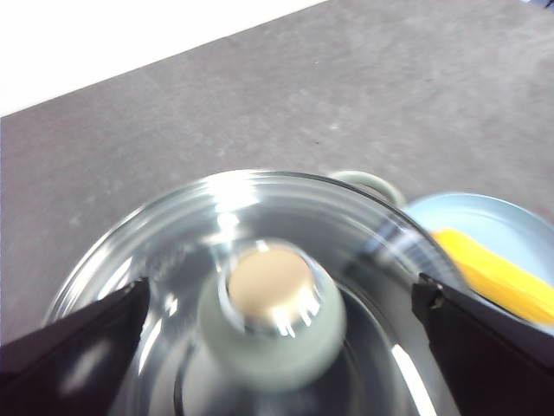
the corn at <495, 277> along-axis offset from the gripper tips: 0.20 m
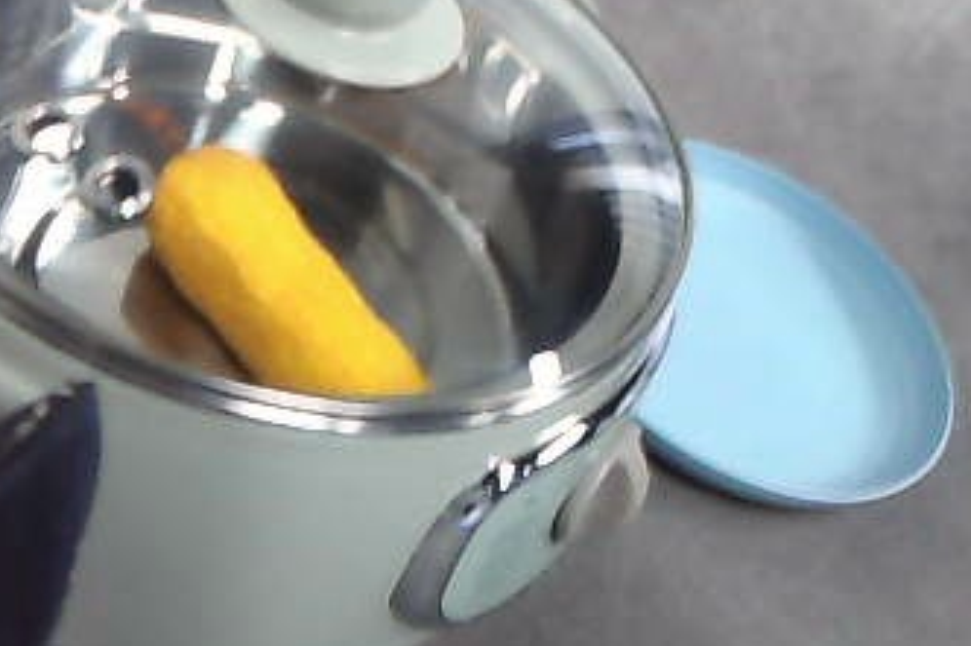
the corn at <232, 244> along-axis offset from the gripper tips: 0.25 m
